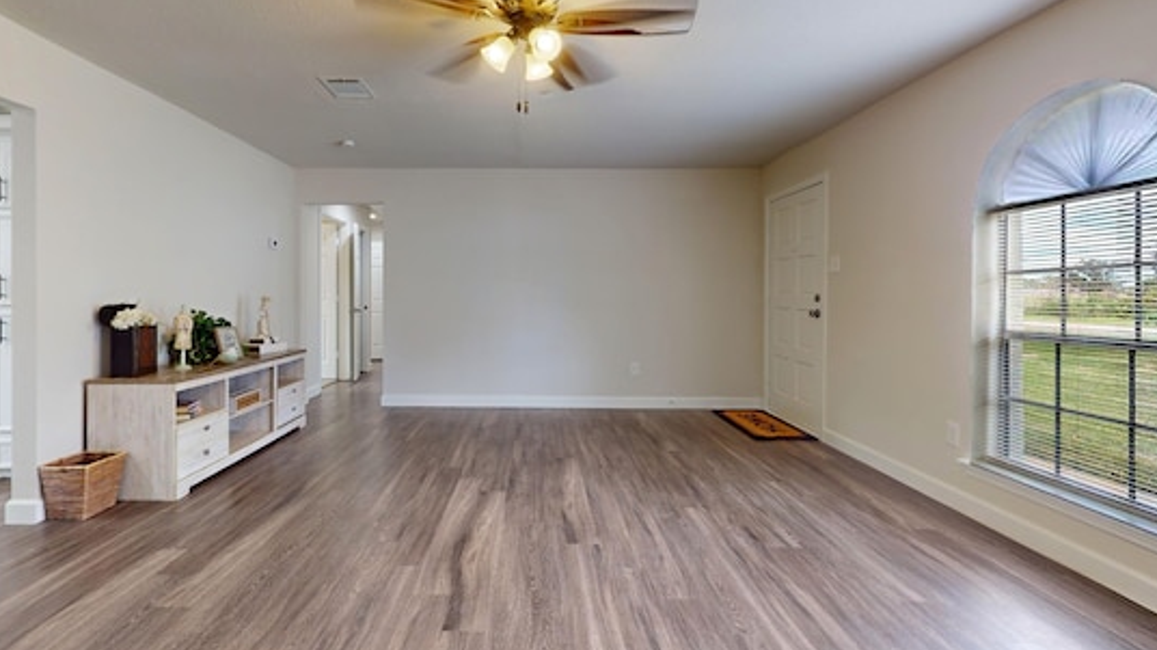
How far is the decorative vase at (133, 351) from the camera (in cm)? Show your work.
Edge pixels: (133, 326), (133, 377)
Real size: about 29.5 cm
Size in the image = 377 - 326 = 51 px
Focal length: about 530 px
Distance = focal length * real size / size in the image = 530 * 29.5 / 51 = 306.6 cm
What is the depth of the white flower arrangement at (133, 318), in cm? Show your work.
Edge pixels: (109, 324), (157, 319)
Real size: about 27.3 cm
Size in the image = sqrt((157 - 109)^2 + (324 - 319)^2) = 48 px
Distance = focal length * real size / size in the image = 530 * 27.3 / 48 = 301.4 cm
